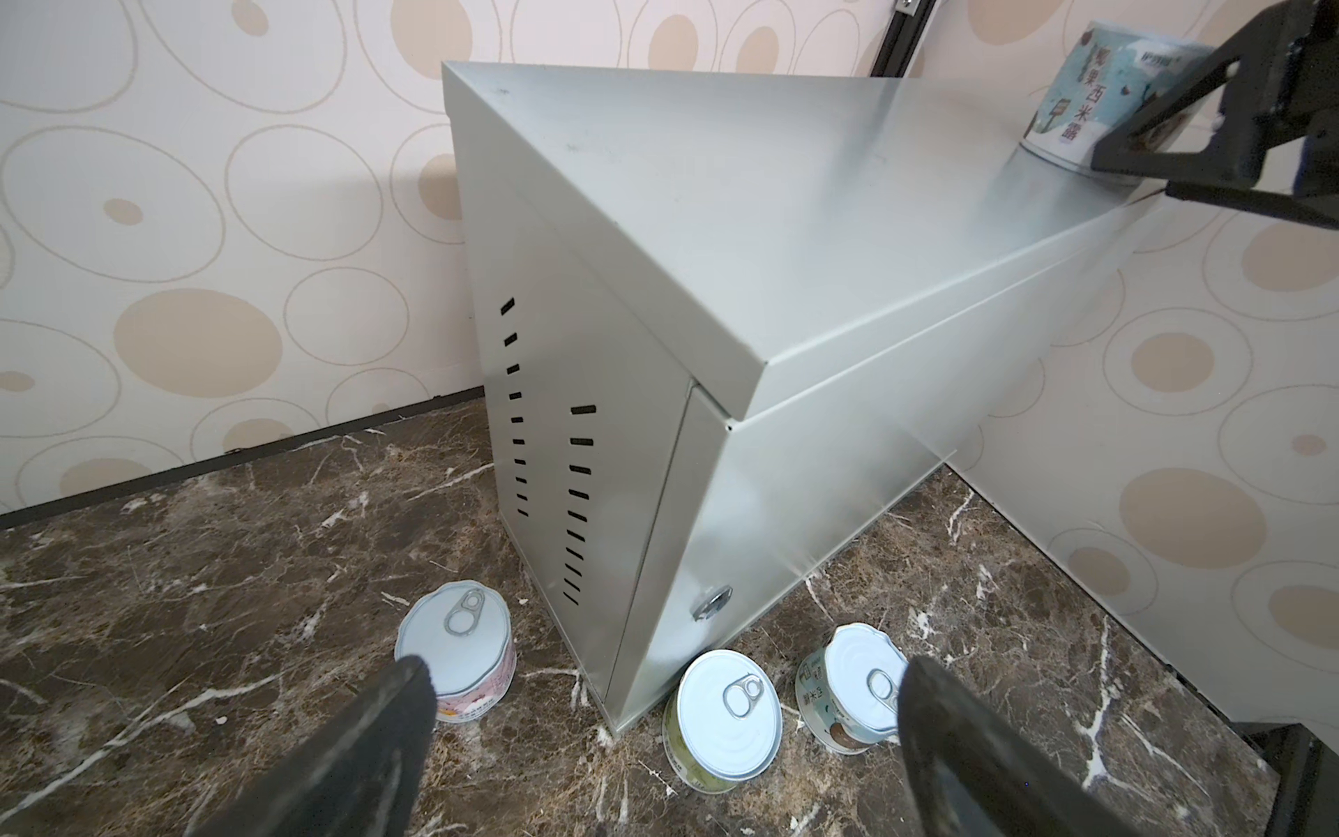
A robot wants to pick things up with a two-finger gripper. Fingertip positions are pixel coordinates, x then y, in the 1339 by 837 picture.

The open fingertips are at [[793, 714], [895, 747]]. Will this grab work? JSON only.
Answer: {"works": true}

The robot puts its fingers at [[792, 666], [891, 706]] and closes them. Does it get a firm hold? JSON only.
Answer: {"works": true}

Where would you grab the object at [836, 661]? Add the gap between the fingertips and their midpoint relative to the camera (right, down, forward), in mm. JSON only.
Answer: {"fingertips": [[794, 665], [888, 693]], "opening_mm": 79, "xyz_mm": [145, 200, 383]}

